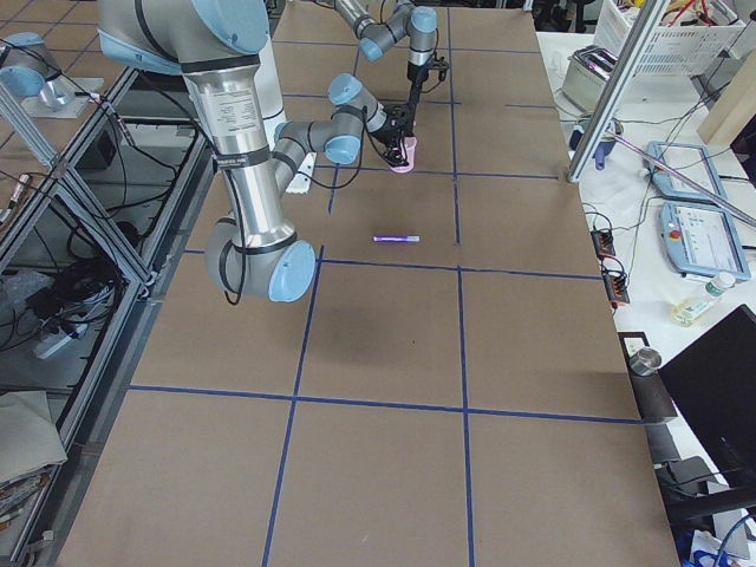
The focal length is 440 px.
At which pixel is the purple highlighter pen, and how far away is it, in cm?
(379, 238), 129.0 cm
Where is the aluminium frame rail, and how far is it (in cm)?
(84, 437), 179.0 cm
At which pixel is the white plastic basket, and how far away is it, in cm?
(688, 36), 184.0 cm
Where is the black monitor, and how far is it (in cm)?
(714, 379), 85.3 cm
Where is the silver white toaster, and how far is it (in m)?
(588, 70), 1.738 m
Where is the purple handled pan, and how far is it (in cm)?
(607, 145), 162.2 cm
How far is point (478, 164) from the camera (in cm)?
150.0
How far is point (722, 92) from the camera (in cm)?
165.8
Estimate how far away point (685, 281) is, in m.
1.337
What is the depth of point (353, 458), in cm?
94.9
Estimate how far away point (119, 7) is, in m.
0.619
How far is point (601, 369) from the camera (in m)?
1.064
